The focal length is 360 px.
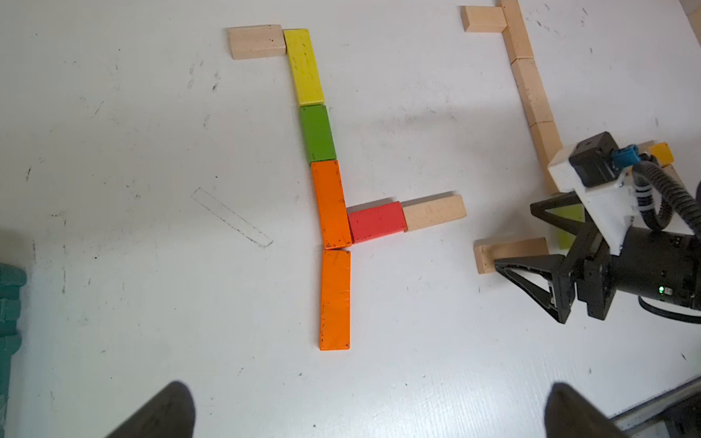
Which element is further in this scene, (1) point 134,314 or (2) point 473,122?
(2) point 473,122

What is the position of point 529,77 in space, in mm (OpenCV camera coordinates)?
(240, -178, 453)

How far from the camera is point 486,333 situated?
1.253ft

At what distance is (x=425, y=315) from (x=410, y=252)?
63mm

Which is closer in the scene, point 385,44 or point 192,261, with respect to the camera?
point 192,261

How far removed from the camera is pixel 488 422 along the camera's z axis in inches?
14.29

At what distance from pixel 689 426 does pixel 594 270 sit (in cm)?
27.1

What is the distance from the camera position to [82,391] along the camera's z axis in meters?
0.31

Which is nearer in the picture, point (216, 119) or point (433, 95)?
point (216, 119)

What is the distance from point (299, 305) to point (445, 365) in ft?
0.53

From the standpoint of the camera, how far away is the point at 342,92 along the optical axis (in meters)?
0.41

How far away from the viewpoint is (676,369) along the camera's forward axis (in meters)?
0.42

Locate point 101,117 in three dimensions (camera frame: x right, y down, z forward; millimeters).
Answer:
(-244, -94, 360)

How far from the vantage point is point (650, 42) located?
53.1cm

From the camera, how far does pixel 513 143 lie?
440 millimetres

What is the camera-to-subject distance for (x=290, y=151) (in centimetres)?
38.6

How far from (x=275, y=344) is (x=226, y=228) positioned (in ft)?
0.38
